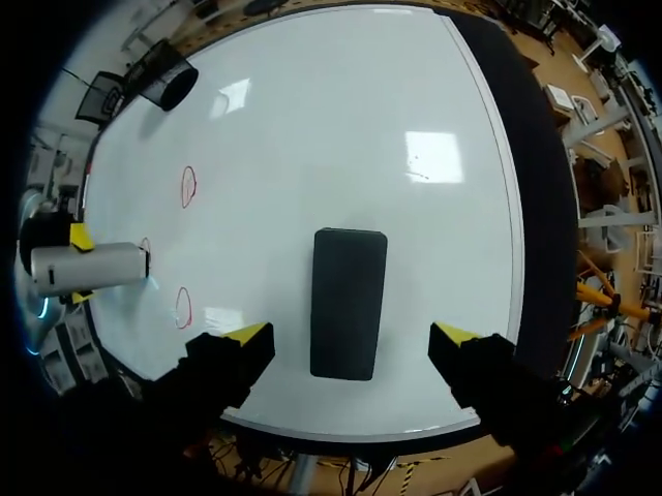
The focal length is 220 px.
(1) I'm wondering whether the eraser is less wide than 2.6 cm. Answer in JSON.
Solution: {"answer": false}
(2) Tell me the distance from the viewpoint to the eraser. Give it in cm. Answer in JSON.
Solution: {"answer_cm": 13.6}
